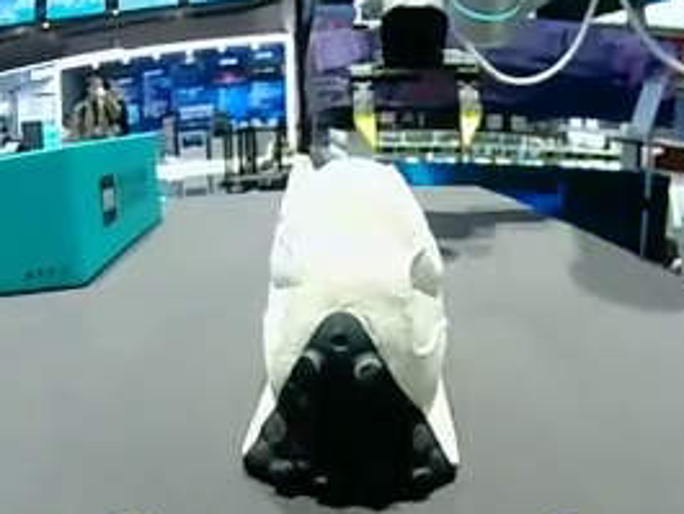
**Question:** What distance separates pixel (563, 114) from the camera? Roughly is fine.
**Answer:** 107 inches or so.

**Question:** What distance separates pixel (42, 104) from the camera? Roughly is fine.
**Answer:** 196 inches or so.

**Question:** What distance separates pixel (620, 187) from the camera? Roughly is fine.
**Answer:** 103 inches or so.

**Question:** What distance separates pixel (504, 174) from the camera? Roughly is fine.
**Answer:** 106 inches or so.

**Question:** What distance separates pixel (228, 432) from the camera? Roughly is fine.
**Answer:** 10 inches or so.

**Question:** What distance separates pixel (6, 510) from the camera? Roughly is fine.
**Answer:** 7 inches or so.

